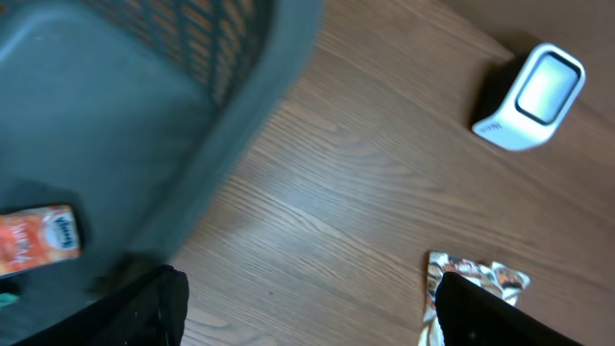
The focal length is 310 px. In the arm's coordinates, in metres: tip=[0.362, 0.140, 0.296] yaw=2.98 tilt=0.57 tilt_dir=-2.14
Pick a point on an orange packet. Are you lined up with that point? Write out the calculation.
Orange packet: pixel (39, 236)
Going straight down, the gripper lands at: (246, 215)
Offset right in the image ≈ -0.189 m
Offset up in the image ≈ -0.015 m
Image right, in the arm's axes = (cos(yaw), sin(yaw)) = (cos(2.98), sin(2.98)) = (-0.987, 0.161)
Image up, in the arm's axes = (-sin(yaw), cos(yaw)) = (-0.161, -0.987)
Move = offset right * image right + offset up * image up = -0.189 * (-0.987, 0.161) + (-0.015) * (-0.161, -0.987) = (0.189, -0.016) m
Target = tip + move = (0.362, 0.140) + (0.189, -0.016) = (0.551, 0.124) m
Length of the move = sqrt(0.189^2 + (-0.016)^2) = 0.190 m
Lined up (within 0.02 m)? 0.190 >= 0.02, so no
